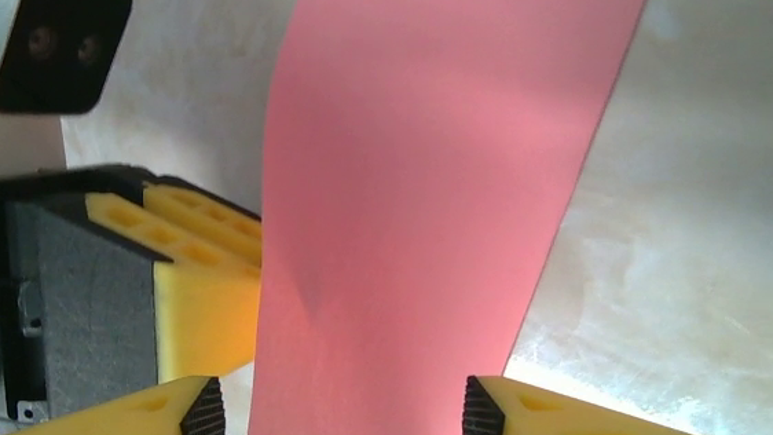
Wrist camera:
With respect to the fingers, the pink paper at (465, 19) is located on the right.
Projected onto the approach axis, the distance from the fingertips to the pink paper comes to 9 centimeters.
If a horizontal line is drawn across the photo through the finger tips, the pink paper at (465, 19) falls above it.
